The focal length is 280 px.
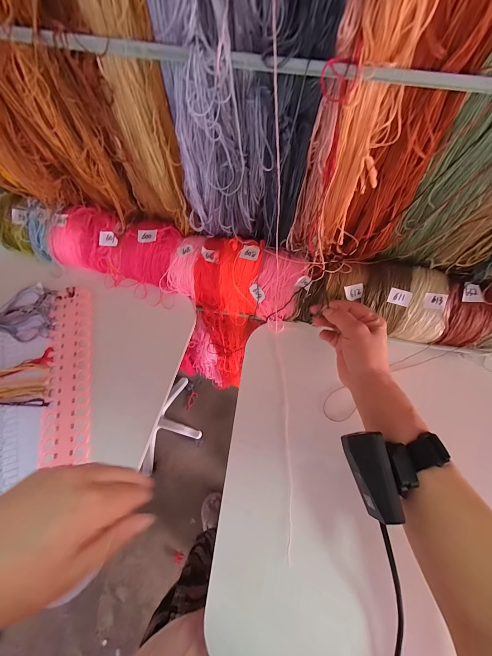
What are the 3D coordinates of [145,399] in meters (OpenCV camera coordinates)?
(-0.130, 0.093, 0.356)

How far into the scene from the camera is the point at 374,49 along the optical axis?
187mm

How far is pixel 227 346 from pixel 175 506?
0.98 metres

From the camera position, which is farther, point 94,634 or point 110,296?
point 94,634

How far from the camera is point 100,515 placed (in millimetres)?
166

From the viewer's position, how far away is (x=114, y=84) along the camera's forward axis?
24.3 cm

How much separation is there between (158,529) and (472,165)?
1.42 m

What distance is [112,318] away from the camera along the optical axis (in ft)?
1.31

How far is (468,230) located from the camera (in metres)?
0.28

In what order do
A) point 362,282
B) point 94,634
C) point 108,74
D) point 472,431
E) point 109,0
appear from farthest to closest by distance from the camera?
point 94,634
point 472,431
point 362,282
point 108,74
point 109,0

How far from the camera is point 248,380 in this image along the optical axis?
1.221 feet

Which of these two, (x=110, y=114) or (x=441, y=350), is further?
(x=441, y=350)

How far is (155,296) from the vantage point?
0.41 meters

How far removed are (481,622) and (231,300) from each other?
0.36m

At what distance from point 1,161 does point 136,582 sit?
4.498 ft

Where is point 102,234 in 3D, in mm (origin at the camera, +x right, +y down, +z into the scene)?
(-194, -126, 372)

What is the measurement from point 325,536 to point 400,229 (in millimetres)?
353

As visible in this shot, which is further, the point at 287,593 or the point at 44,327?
the point at 44,327

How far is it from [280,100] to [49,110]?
0.23m

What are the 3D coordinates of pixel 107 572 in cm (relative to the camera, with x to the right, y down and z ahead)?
(-49.9, 88.3, 99.4)

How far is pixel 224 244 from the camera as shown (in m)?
0.37

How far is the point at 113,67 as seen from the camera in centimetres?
23.1

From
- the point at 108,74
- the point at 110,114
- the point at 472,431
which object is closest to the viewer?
the point at 108,74
